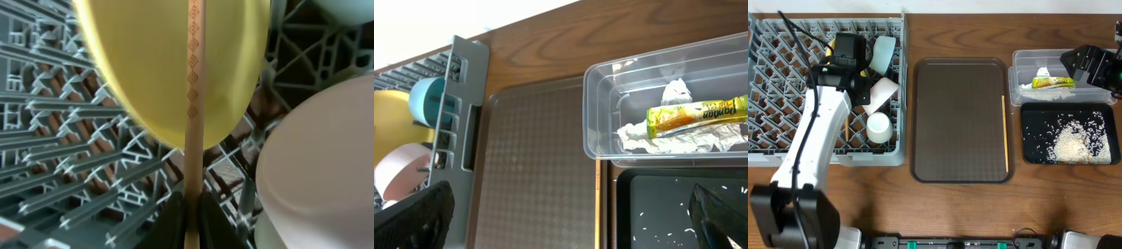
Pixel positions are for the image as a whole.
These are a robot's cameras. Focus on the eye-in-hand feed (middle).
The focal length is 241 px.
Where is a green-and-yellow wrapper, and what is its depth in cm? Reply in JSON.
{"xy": [702, 115], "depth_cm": 31.9}
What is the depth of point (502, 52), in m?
0.59
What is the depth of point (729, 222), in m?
0.07
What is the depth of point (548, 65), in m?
0.51
